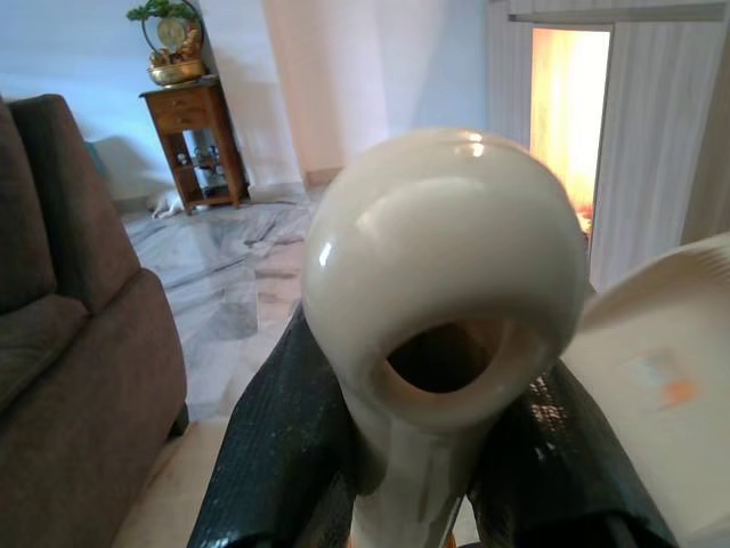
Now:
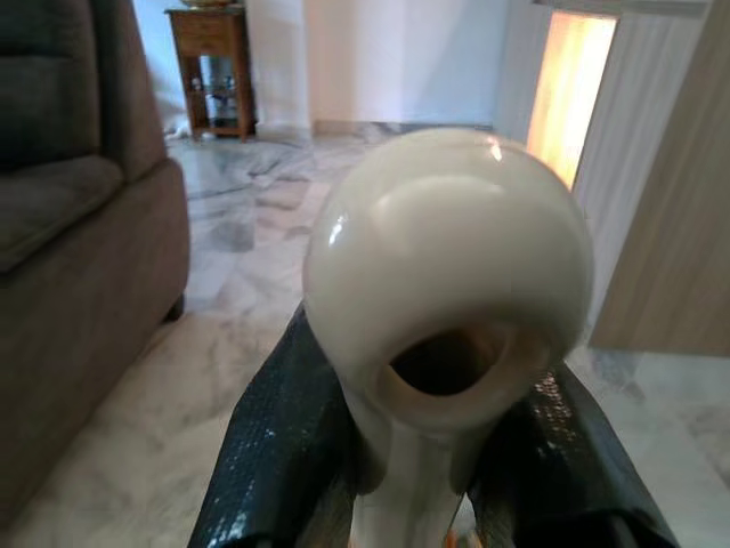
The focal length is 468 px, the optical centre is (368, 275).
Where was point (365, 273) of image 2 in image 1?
moved
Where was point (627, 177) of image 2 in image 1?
[658, 204]
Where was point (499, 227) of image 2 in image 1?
moved
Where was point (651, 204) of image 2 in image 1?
[696, 235]
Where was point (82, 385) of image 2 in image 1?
out of view
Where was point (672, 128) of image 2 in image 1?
[706, 148]
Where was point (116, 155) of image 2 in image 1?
[76, 288]
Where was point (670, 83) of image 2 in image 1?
[692, 96]
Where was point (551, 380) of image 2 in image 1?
on the gripper
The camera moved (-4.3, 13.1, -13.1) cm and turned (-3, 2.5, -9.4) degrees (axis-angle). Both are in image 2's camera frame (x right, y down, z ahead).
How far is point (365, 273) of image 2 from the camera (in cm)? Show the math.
In image 1: it moved, so can't triangulate
Depth by eye: about 5.7 cm
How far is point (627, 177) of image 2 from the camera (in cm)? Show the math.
In image 1: (658, 204)
Lens distortion: small
Corrected for the turn = (658, 204) rotated by (3, -2.5, 9.4) degrees = (642, 227)
Shift in y = 227 - 177 = 50 px
Pixels from centre = 227 - 275 = -48 px
Depth = (focal length * move down - pixels from centre * move ahead) / shift = (468 * 13.1 - (-48) * (-13.1)) / 50 = (6130.8 - 628.8) / 50 = 5502 / 50 = 110.0 cm
